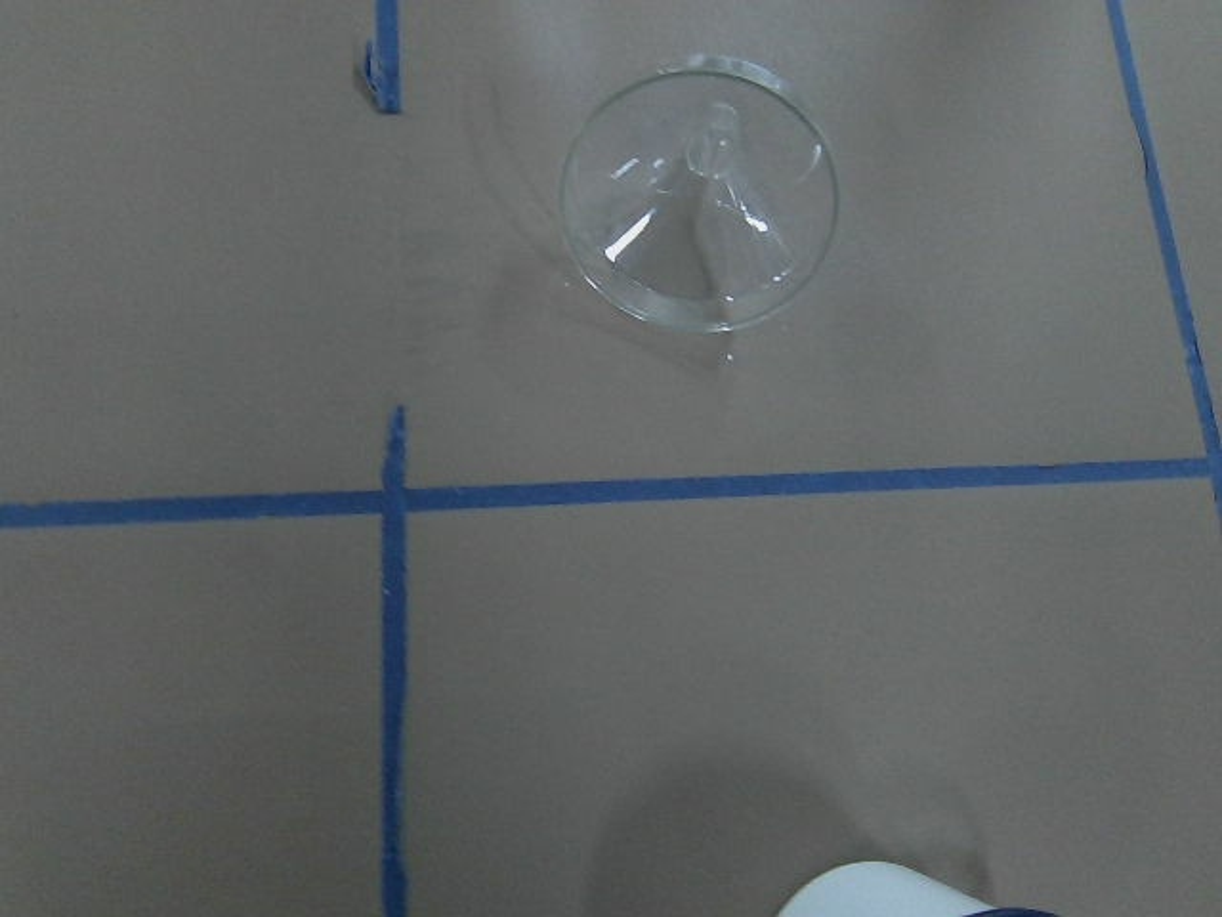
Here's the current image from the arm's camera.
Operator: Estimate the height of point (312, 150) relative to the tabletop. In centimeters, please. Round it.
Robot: 0 cm
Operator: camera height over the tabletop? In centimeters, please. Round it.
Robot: 37 cm
